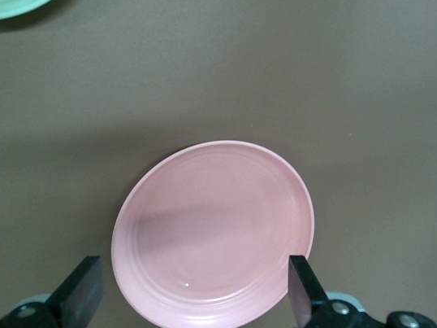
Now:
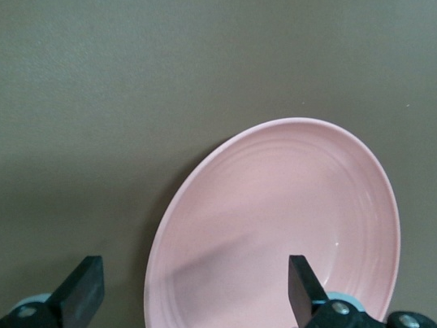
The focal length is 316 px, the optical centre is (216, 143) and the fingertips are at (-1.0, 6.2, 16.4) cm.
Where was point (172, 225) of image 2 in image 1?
[144, 187]
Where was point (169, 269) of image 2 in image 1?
[136, 217]
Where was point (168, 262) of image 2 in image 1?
[136, 212]
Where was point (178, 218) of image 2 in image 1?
[149, 184]
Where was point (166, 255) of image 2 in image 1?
[134, 208]
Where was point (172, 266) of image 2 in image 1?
[139, 215]
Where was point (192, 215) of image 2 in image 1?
[160, 185]
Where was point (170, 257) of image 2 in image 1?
[138, 209]
